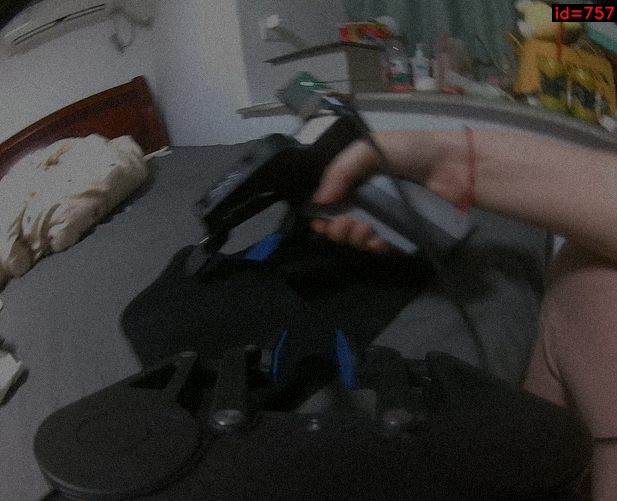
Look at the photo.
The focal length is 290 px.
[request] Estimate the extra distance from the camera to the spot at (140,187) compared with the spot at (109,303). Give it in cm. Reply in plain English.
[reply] Around 50.7 cm deeper.
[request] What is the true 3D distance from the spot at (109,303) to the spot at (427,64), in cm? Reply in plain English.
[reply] About 110.2 cm, straight-line.
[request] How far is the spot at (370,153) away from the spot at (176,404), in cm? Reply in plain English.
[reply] 18.1 cm or so.
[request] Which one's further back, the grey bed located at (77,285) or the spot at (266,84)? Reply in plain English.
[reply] It would be the spot at (266,84).
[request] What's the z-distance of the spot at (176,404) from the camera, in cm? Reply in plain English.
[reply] Close to 6.0 cm.
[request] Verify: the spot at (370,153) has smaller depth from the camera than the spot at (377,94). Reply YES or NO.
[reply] YES
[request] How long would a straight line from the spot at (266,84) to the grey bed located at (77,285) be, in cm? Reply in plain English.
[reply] roughly 98.3 cm
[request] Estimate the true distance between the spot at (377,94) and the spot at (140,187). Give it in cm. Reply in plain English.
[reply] I'd say 77.9 cm.
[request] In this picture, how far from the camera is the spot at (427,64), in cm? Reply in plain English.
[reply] 76.5 cm, roughly.
